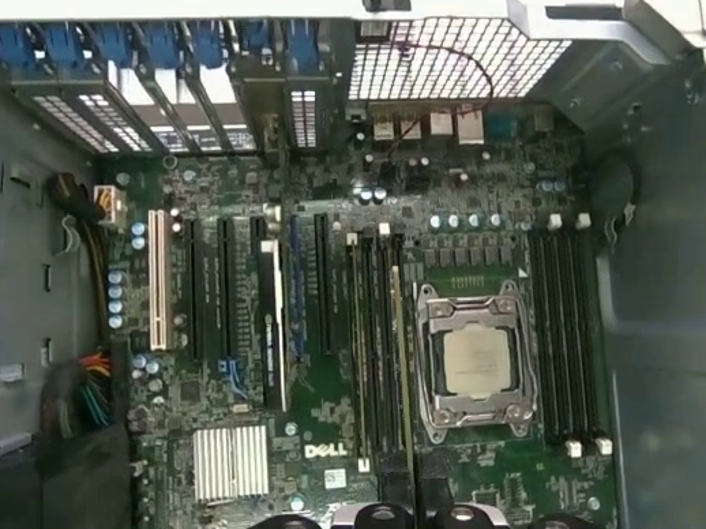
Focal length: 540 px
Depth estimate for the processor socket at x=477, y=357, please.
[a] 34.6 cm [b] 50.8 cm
[a]
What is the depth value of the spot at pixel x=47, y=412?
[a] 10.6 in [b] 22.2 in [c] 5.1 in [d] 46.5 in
[a]
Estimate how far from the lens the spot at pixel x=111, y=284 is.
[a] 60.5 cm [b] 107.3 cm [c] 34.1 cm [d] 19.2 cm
[c]
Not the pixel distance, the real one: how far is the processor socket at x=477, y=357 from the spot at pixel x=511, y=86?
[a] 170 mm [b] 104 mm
[a]
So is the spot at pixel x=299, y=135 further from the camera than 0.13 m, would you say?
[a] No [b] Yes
[b]
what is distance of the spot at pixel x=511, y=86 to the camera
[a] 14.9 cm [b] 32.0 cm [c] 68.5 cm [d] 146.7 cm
[b]
